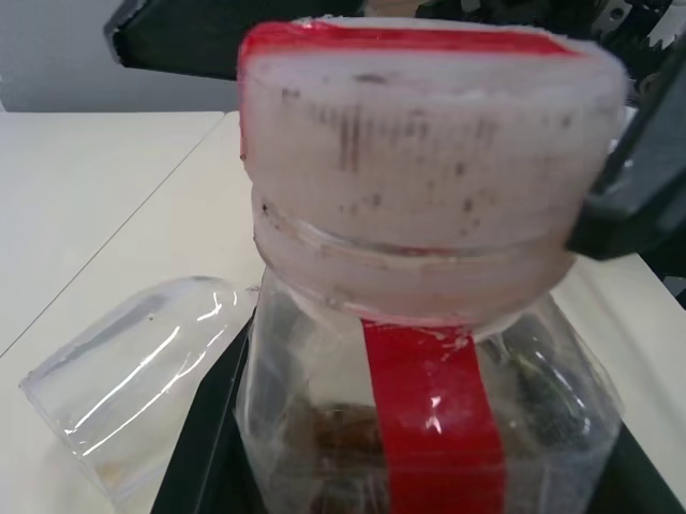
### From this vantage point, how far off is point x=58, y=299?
27.7 centimetres

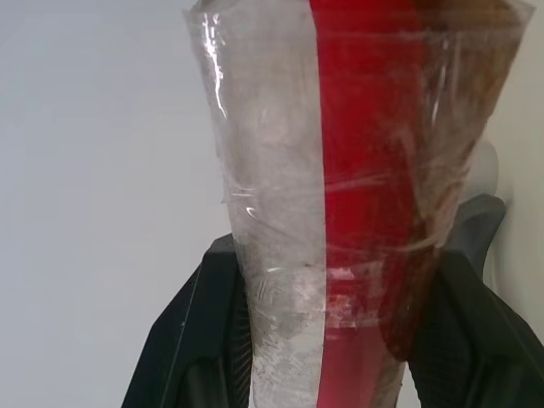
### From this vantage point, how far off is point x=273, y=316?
7.4 centimetres

